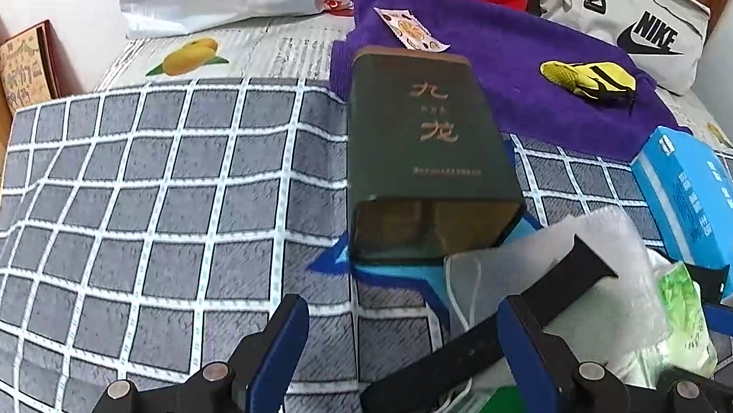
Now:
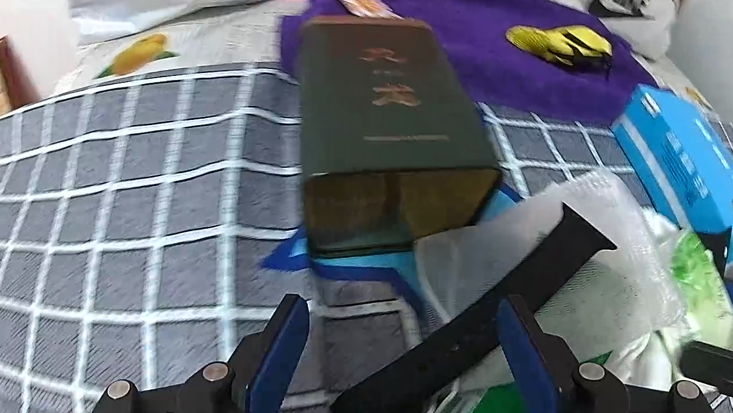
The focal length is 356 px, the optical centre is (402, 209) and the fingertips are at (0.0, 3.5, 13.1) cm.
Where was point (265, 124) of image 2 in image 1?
[315, 140]
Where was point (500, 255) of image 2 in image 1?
[517, 276]
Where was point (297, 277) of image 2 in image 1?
[339, 280]
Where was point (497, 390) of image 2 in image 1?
[505, 390]
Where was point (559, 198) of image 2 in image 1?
[572, 230]
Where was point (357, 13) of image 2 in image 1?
[401, 39]
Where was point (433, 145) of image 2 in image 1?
[467, 178]
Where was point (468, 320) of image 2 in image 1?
[484, 330]
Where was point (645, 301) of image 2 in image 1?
[635, 326]
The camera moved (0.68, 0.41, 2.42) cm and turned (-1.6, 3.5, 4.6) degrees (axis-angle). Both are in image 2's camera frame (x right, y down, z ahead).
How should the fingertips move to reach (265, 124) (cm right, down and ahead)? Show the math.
Same point in image 1: (315, 140)
Lens distortion: too large to triangulate
Depth by eye ≈ 19.4 cm
Right of the camera ≈ -8.0 cm
Down from the camera ≈ -5.0 cm
Offset = (right, down, depth) - fingertips = (-8.0, -5.0, 19.4) - (0.0, 3.5, 13.1) = (-8.0, -8.5, 6.3) cm
Between the fingers? no
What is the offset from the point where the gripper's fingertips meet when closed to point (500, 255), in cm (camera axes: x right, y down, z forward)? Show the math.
Same point in image 1: (517, 276)
Lens distortion: small
Without the rotation = (517, 276) rotated by (1.6, -3.5, -4.6) degrees = (497, 256)
Shift in x = 497 - 500 = -3 px, too small to triangulate
Depth by eye ≈ 15.1 cm
Right of the camera ≈ 4.3 cm
Down from the camera ≈ 2.0 cm
Offset = (right, down, depth) - fingertips = (4.3, 2.0, 15.1) - (0.0, 3.5, 13.1) = (4.3, -1.5, 2.0) cm
Between the fingers? no
